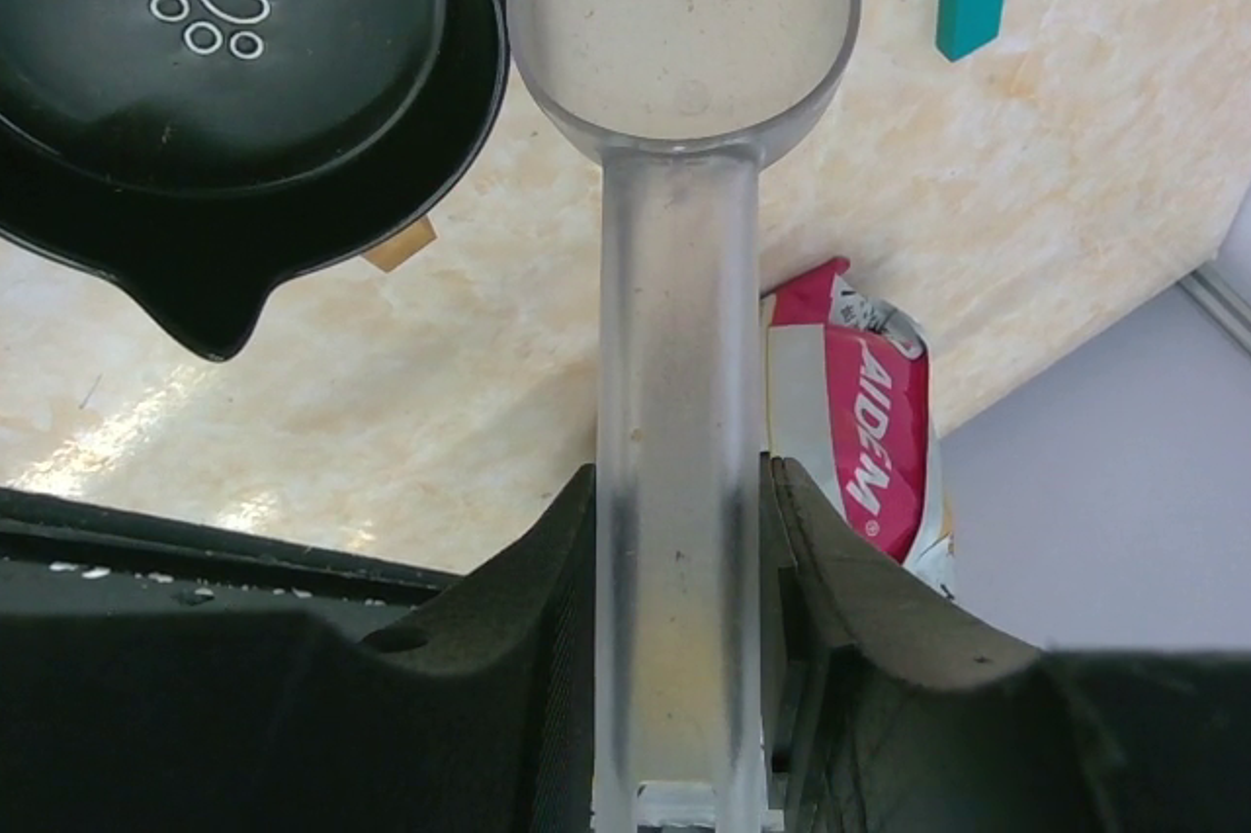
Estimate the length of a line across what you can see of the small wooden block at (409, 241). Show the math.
Real size ≈ 2.1 cm
Endpoints: (373, 264), (433, 228)
Size in pixels = √((433 - 373)² + (264 - 228)²) = 70 px
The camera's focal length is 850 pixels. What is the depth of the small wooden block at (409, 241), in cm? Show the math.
Depth = focal length · real size / size in pixels = 850 · 2.1 / 70 = 25.5 cm
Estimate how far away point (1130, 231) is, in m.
0.708
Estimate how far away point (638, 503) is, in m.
0.119
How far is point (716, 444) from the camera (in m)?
0.120
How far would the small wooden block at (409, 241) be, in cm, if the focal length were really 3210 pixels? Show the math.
Depth = focal length · real size / size in pixels = 3210 · 2.1 / 70 = 96.3 cm
